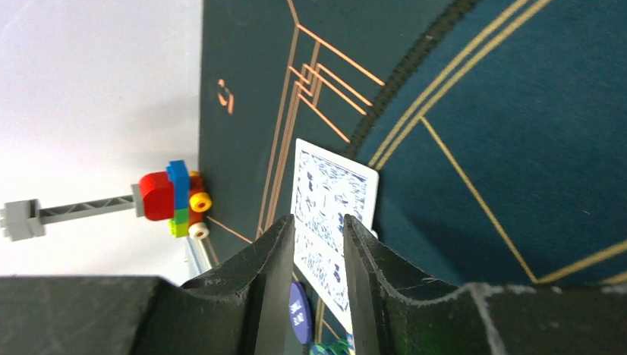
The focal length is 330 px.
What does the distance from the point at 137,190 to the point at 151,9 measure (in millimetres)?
225

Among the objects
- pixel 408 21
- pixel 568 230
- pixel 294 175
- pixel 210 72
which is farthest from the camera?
pixel 210 72

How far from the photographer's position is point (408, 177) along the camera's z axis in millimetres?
150

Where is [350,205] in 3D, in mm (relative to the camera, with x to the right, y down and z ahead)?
(21, 16, 188)

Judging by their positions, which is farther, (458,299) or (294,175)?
(294,175)

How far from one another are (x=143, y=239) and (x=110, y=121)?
0.867 feet

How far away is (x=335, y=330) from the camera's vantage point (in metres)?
0.222

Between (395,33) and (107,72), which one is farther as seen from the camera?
(107,72)

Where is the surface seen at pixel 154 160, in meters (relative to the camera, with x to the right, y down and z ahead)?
(-0.259, -0.028, 0.540)

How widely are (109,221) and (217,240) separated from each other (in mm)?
238

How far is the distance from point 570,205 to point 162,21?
0.461 meters

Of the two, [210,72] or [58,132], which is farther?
[58,132]

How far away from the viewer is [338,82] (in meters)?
0.185

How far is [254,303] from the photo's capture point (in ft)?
0.197

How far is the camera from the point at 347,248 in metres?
0.123

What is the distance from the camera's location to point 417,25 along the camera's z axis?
13.5 centimetres

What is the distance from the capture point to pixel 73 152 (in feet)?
1.533

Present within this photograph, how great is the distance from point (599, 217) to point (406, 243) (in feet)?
0.255

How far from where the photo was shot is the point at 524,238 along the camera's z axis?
0.359ft

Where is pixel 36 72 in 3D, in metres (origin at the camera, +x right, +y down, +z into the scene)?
(-0.322, -0.122, 0.386)

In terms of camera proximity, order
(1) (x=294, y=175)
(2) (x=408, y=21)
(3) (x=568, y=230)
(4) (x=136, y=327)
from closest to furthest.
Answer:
(4) (x=136, y=327) < (3) (x=568, y=230) < (2) (x=408, y=21) < (1) (x=294, y=175)

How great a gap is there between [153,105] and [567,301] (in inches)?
20.92

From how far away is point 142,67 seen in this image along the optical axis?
17.28 inches
